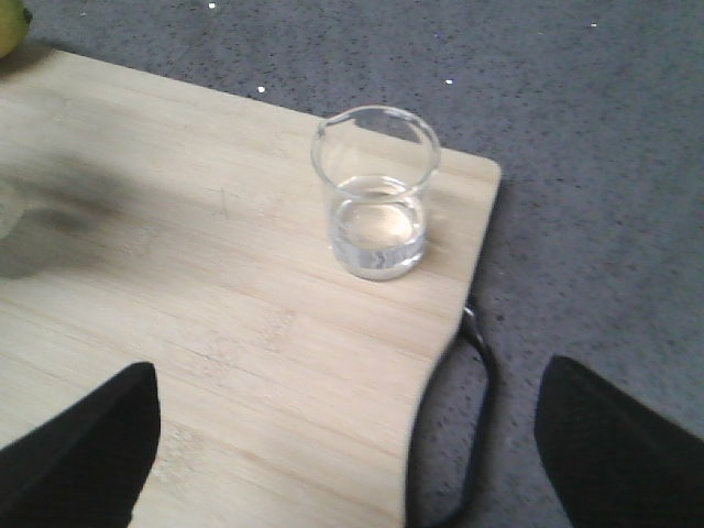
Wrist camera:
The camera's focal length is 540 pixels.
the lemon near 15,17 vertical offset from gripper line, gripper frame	Up: 3.5 inches.
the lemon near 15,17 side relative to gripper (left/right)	Left.
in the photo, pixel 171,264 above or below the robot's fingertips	Above.
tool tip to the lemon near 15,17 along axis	9.8 inches.
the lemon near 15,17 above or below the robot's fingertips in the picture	Above.
